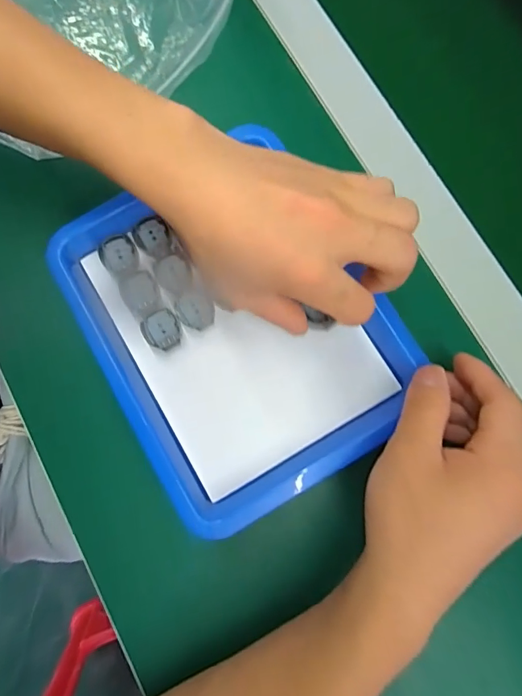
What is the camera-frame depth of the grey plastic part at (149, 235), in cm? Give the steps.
Edges: (155, 217), (155, 259)
Actual size across the view ≈ 2.9 cm
Apparent size = 259 − 217 = 42 px
Focal length ≈ 420 px
Depth = focal length × actual size ÷ apparent size = 420 × 2.9 ÷ 42 = 29.0 cm
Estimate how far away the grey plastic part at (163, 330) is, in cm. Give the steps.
Edges: (152, 312), (171, 350)
Actual size across the view ≈ 2.8 cm
Apparent size = √((171 − 152)² + (350 − 312)²) = 42 px
Depth = focal length × actual size ÷ apparent size = 420 × 2.8 ÷ 42 = 28.0 cm
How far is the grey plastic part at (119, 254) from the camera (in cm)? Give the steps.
Edges: (109, 238), (130, 275)
Actual size across the view ≈ 2.9 cm
Apparent size = √((130 − 109)² + (275 − 238)²) = 43 px
Depth = focal length × actual size ÷ apparent size = 420 × 2.9 ÷ 43 = 28.3 cm
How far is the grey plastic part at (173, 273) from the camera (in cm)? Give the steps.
Edges: (174, 254), (174, 296)
Actual size across the view ≈ 2.9 cm
Apparent size = 296 − 254 = 42 px
Depth = focal length × actual size ÷ apparent size = 420 × 2.9 ÷ 42 = 29.0 cm
